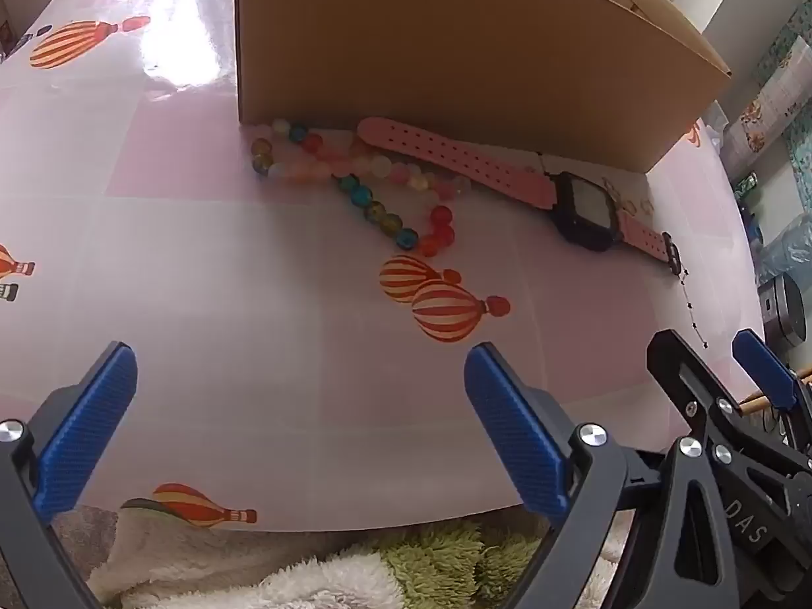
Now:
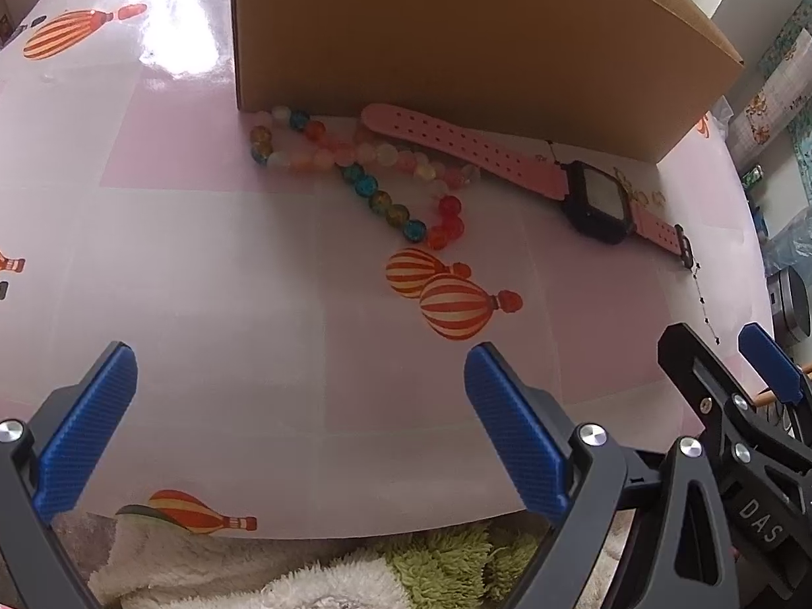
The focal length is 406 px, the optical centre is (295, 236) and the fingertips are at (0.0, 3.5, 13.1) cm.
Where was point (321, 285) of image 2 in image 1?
[318, 291]
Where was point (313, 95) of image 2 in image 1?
[311, 109]
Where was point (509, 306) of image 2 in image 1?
[497, 310]
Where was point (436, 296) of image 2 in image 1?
[427, 301]
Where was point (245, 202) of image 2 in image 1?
[246, 212]
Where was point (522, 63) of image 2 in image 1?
[511, 80]
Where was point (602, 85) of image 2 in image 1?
[589, 99]
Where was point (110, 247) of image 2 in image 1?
[115, 253]
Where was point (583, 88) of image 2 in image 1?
[570, 102]
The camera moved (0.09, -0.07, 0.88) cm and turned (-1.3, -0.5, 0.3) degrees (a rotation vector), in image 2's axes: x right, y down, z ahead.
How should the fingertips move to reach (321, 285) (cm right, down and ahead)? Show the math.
Match in image 1: (318, 291)
Lens distortion: small
Without the rotation = (318, 291) rotated by (1.3, 0.5, -0.3) degrees = (322, 282)
Shift in y = 282 − 285 = -3 px, too small to triangulate
Depth by eye ≈ 15.5 cm
Right of the camera = (x − centre x) × depth / focal length = (321 − 295) × 15.5 / 406 = 1.0 cm
Down from the camera = (y − centre y) × depth / focal length = (285 − 236) × 15.5 / 406 = 1.9 cm
Offset = (right, down, depth) − fingertips = (1.0, 1.9, 15.5) − (0.0, 3.5, 13.1) = (1.0, -1.6, 2.4) cm
Between the fingers? no
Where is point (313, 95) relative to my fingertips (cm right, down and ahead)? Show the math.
Match in image 1: (311, 109)
Lens distortion: small
Without the rotation = (311, 109) rotated by (1.3, 0.5, -0.3) degrees = (314, 99)
Shift in y = 99 − 95 = 4 px, too small to triangulate
Depth by eye ≈ 18.4 cm
Right of the camera ≈ 0.9 cm
Down from the camera ≈ -6.7 cm
Offset = (right, down, depth) − fingertips = (0.9, -6.7, 18.4) − (0.0, 3.5, 13.1) = (0.9, -10.2, 5.3) cm
Between the fingers? no
